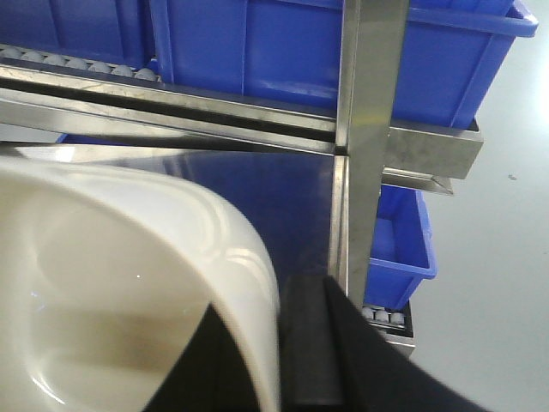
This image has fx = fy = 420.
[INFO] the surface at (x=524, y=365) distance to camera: 1115 mm
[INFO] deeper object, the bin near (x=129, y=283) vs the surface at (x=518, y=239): the surface at (x=518, y=239)
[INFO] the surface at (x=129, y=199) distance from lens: 103 mm
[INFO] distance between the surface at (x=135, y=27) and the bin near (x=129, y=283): 544 mm
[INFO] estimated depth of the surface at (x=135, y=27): 615 mm
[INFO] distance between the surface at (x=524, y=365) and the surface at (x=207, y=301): 1246 mm
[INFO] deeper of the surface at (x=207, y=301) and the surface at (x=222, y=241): the surface at (x=207, y=301)
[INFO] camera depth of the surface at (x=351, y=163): 537 mm
